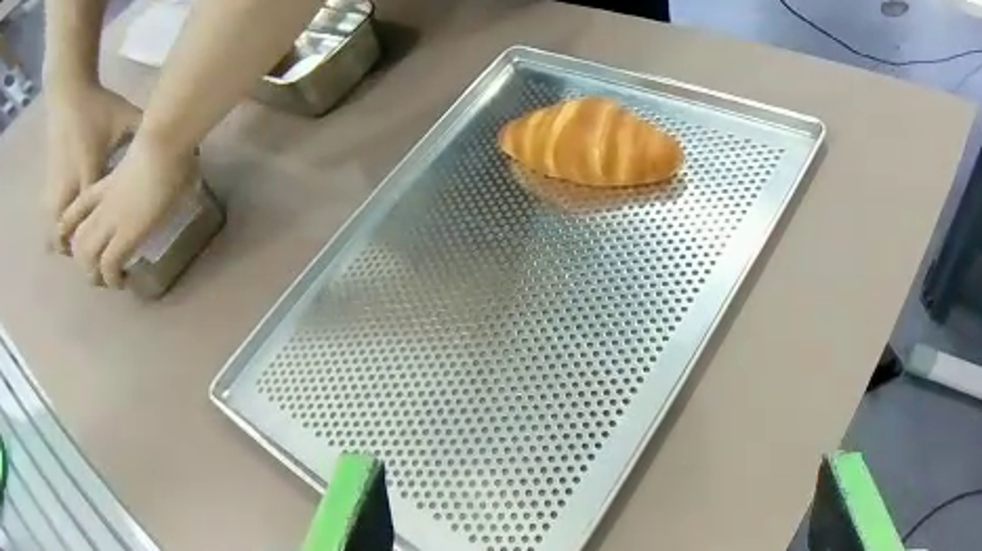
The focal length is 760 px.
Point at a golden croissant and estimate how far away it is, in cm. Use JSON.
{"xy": [589, 139], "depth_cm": 53.7}
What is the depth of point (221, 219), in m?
0.629
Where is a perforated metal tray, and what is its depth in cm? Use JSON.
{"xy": [497, 333], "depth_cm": 50.5}
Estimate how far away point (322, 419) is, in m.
0.490
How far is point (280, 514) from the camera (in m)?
0.454
